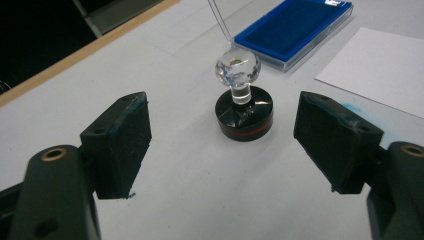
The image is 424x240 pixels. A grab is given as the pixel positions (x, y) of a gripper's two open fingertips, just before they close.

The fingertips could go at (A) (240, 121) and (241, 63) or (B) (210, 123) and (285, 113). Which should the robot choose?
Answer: A

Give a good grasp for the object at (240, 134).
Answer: [[209, 97], [276, 85]]

